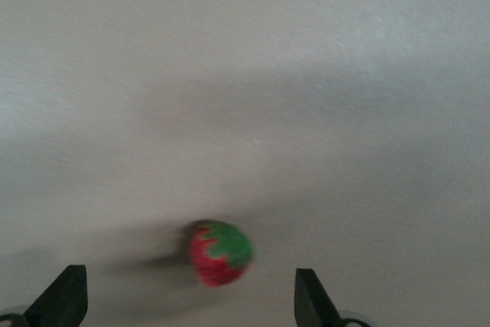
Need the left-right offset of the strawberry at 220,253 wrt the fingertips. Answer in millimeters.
right: 14
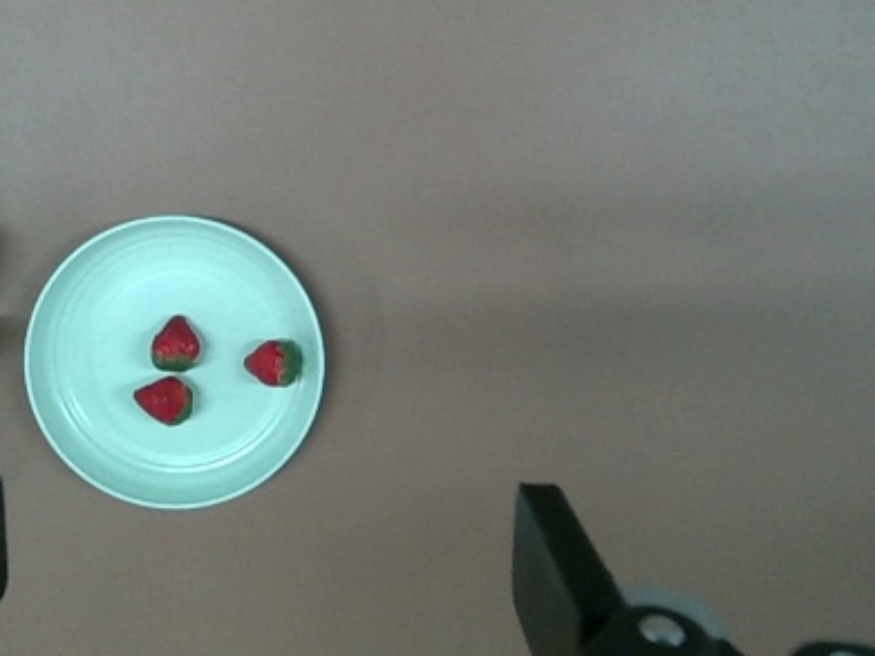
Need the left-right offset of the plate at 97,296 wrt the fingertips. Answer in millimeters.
left: 138
